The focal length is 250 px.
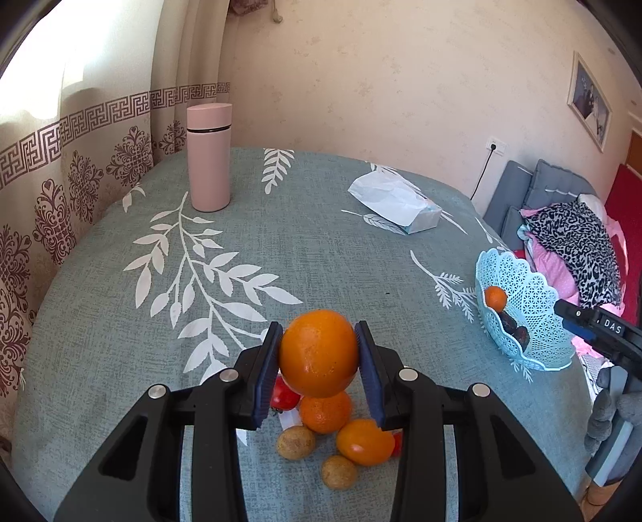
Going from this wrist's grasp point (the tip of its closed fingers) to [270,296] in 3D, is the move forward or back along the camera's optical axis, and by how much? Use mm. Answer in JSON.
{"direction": "forward", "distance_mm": 122}

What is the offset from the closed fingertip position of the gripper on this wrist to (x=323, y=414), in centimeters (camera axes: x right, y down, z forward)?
(0.4, 6.8, 1.8)

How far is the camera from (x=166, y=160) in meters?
0.434

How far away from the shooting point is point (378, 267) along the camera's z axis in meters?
0.319

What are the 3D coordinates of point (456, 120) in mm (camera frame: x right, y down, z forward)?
(759, -796, 1031)

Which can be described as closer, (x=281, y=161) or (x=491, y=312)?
(x=491, y=312)

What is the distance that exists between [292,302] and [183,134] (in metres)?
0.589

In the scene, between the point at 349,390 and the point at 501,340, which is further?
the point at 501,340

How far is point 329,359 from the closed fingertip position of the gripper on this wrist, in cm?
3.7

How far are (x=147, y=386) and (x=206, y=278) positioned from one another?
0.134 m

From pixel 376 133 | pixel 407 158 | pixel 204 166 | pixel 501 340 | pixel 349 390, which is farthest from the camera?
pixel 407 158

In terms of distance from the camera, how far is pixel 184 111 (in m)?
0.494

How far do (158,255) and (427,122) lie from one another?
4.345ft

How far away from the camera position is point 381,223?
39.9cm

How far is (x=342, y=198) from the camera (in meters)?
0.438

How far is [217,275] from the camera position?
0.258 m

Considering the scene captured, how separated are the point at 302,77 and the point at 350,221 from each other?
0.925 meters

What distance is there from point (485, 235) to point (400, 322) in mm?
378

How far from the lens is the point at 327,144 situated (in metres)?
1.110

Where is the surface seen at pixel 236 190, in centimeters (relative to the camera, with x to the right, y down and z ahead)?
(-14.3, -12.9, 40.0)

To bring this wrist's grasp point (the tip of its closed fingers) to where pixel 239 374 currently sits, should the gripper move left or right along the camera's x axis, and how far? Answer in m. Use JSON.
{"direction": "left", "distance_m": 0.026}

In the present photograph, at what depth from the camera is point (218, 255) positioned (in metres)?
0.278

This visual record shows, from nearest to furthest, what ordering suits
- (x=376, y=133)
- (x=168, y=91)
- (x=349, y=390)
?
(x=349, y=390), (x=168, y=91), (x=376, y=133)

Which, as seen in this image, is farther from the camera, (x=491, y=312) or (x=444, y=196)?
(x=444, y=196)

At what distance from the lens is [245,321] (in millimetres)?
226

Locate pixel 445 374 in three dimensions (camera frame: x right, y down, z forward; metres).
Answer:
(0.132, 0.114, 0.215)

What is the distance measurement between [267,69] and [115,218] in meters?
0.975
